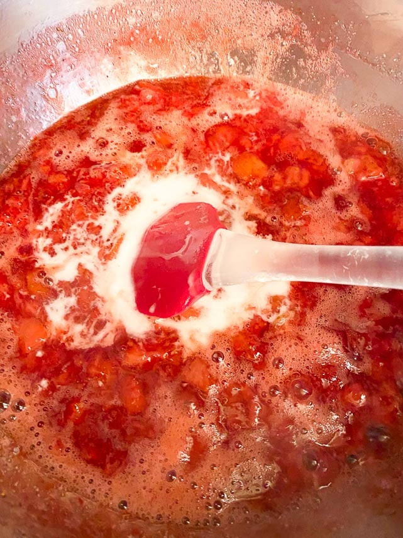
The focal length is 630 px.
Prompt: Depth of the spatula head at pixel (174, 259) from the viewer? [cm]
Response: 28.0

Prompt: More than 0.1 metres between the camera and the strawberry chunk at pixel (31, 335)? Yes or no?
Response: Yes

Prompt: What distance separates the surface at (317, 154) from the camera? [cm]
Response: 31.6

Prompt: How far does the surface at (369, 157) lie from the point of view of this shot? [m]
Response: 0.315

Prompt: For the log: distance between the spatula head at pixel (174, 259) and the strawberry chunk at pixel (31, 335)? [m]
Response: 0.074

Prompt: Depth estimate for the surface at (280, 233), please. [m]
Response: 0.307

